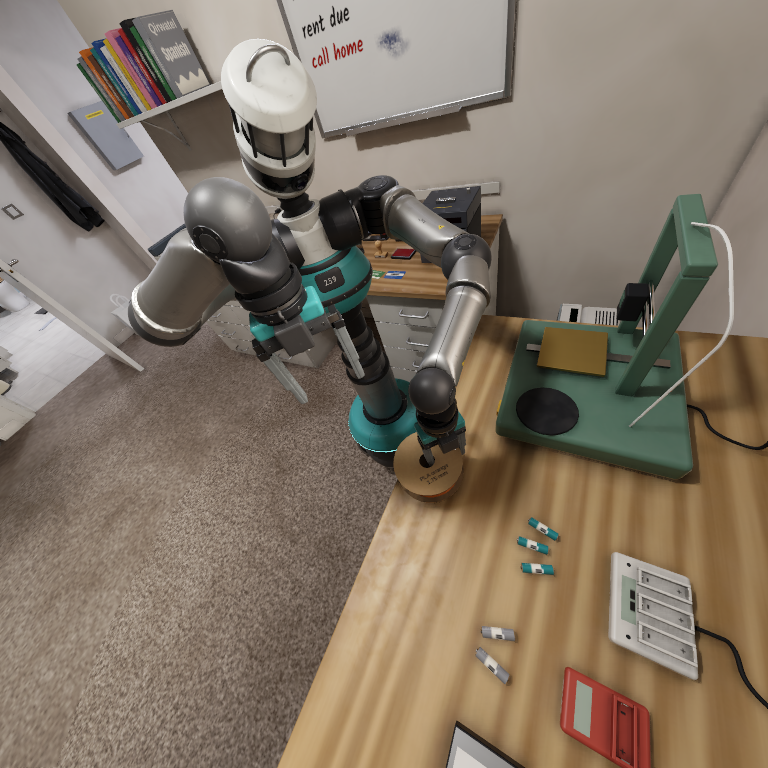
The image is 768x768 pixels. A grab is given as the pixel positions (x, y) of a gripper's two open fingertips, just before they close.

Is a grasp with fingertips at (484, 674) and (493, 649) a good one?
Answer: Yes

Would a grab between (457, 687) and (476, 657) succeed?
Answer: No

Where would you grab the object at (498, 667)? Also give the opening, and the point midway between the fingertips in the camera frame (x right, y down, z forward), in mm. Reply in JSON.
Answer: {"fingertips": [[484, 676], [497, 650]], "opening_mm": 38, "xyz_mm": [163, 426, 454]}

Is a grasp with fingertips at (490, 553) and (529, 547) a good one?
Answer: No

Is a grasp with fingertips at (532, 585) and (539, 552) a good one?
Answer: No

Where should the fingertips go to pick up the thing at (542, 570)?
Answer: [[534, 556], [538, 582]]

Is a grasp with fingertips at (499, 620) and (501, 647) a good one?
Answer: Yes

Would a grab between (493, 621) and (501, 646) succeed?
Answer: Yes

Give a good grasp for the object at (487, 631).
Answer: [[495, 618], [500, 649]]

